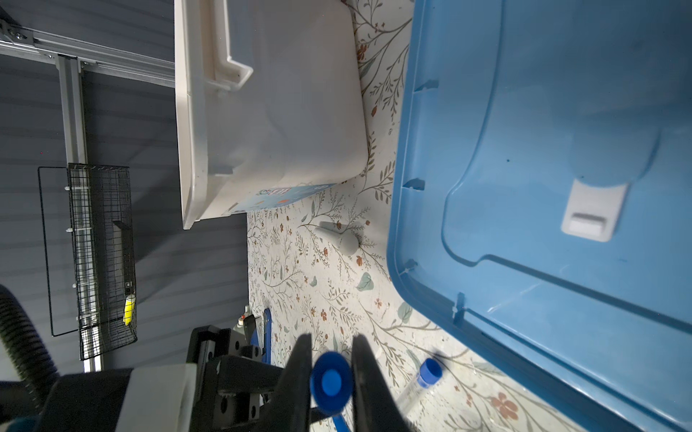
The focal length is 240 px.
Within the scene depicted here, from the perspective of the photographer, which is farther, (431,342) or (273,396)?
(431,342)

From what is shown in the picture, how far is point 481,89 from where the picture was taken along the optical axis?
0.163 meters

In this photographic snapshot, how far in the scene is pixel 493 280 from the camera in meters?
0.162

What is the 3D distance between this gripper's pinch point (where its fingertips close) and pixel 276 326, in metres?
0.517

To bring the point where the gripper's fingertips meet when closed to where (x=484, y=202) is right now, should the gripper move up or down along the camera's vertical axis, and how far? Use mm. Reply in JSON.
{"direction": "up", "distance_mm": 55}

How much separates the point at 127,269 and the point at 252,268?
284 millimetres

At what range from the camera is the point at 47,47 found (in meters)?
0.506

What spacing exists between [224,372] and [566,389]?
0.661ft

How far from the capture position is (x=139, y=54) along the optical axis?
0.579 metres

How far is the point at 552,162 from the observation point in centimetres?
13.4

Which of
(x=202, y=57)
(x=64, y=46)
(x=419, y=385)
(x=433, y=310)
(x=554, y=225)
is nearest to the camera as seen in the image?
(x=554, y=225)

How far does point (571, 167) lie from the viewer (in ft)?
0.419

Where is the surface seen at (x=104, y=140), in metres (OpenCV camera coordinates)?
(-0.556, -0.160, 0.590)

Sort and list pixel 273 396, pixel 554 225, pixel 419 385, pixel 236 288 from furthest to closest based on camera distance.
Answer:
1. pixel 236 288
2. pixel 419 385
3. pixel 554 225
4. pixel 273 396

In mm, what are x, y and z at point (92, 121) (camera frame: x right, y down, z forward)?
(-573, -198, 576)

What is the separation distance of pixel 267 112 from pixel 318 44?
97 millimetres

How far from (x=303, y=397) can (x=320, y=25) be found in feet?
0.918

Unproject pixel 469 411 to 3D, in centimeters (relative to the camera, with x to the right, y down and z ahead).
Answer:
(10.5, 14.5, 18.6)

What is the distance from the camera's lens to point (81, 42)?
523 mm

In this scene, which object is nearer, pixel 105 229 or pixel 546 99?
pixel 546 99

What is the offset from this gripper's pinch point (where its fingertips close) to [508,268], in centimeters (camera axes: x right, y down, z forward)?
(11.3, -1.5, 6.0)

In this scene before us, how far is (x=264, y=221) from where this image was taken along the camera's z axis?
1.955 feet

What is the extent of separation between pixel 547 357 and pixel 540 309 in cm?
2.5

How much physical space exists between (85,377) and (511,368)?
0.702 feet

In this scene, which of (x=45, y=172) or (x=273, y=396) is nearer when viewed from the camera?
(x=273, y=396)

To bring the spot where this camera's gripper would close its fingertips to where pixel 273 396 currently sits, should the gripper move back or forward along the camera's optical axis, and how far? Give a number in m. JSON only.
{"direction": "back", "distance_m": 0.030}

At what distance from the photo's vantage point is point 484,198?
165 millimetres
